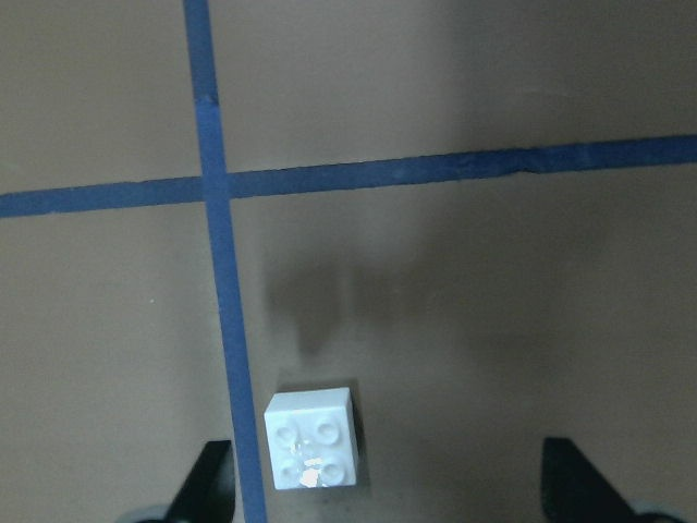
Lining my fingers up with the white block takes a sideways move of 2.8cm left.
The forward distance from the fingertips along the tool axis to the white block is 3.0cm.
